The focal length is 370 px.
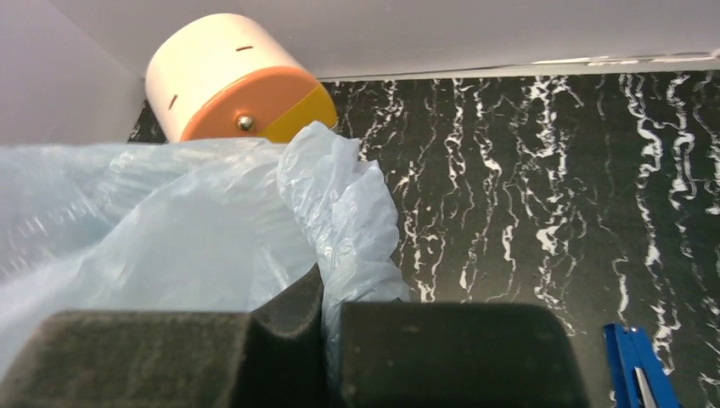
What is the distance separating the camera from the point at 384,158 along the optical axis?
63.6cm

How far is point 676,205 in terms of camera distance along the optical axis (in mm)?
490

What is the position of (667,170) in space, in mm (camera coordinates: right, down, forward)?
(430, -52, 509)

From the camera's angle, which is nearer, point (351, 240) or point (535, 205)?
point (351, 240)

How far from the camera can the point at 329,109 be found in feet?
1.780

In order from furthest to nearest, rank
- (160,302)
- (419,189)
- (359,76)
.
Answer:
1. (359,76)
2. (419,189)
3. (160,302)

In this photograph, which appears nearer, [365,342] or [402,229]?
[365,342]

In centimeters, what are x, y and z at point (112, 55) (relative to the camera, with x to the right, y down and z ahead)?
(-57.0, -34.9, 83.5)

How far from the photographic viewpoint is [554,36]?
23.09 inches

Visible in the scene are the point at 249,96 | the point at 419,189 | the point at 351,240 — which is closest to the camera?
the point at 351,240

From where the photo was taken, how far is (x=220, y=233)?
19.6cm

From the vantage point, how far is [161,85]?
1.621 ft

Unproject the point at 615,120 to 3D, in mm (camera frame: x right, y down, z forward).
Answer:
(389, -134, 556)

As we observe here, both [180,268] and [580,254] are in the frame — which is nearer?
[180,268]

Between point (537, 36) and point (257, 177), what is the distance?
586 mm

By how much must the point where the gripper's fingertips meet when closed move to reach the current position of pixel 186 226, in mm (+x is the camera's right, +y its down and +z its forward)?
(-86, -8, 48)

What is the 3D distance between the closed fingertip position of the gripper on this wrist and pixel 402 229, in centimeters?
43.7

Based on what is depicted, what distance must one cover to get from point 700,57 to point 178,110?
76.3 cm

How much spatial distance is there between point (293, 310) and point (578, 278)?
1.688ft

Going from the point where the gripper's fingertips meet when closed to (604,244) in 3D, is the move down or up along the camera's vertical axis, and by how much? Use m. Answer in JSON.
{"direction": "down", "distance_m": 0.032}

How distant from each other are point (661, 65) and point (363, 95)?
0.485 meters

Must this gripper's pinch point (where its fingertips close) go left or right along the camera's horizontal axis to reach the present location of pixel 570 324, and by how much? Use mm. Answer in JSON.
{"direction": "right", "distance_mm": 278}

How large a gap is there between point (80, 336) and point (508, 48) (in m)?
0.708

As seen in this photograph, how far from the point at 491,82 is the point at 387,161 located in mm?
229

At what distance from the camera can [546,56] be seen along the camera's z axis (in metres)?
0.619

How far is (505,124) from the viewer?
0.602m

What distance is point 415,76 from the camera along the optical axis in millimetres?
688
